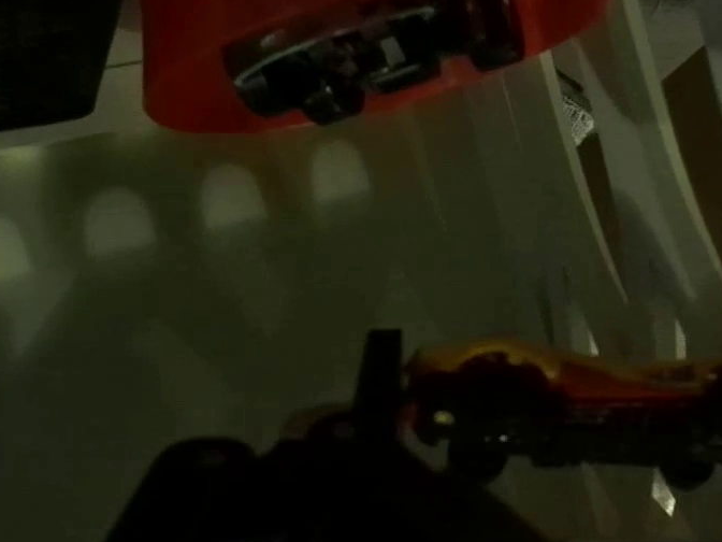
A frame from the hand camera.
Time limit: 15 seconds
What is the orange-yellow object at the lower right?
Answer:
It looks like a toy car.
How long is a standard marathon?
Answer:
About 42.2 kilometres
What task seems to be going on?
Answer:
Picking up toy cars
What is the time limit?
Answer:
15 seconds
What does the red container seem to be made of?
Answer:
Plastic
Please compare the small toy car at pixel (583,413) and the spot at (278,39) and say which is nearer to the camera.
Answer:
the small toy car at pixel (583,413)
